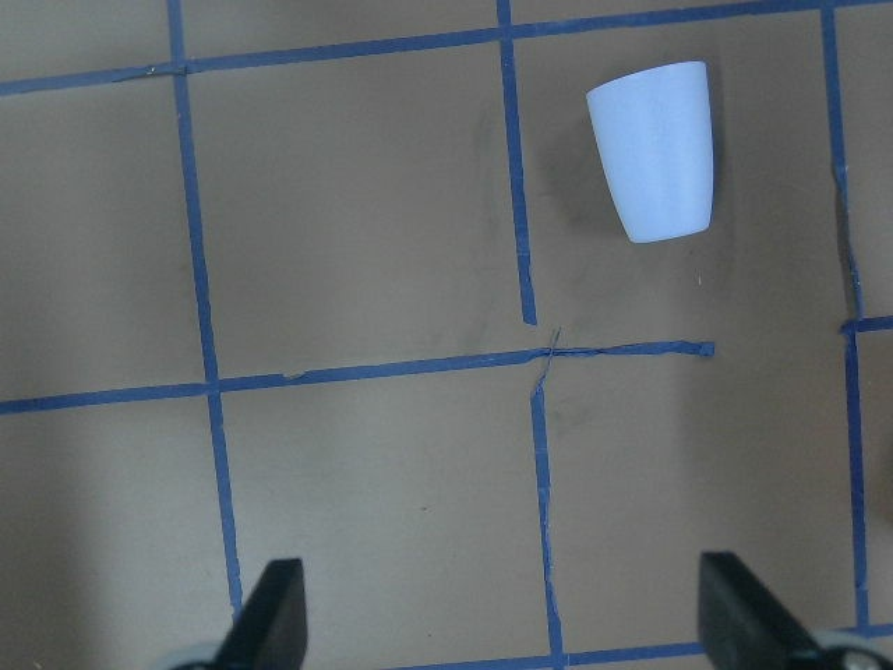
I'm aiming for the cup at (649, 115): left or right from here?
Right
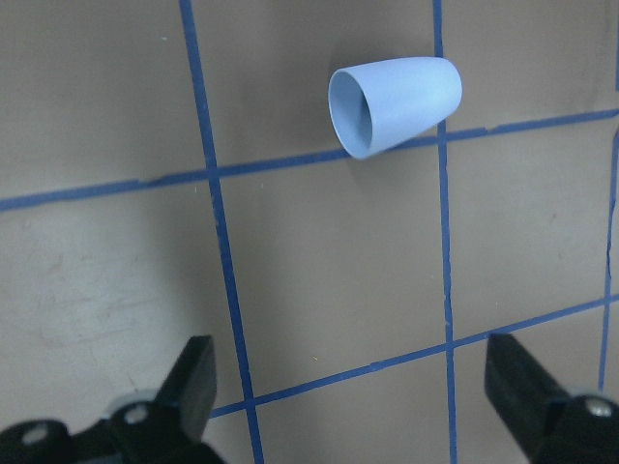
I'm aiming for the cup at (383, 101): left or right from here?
Right
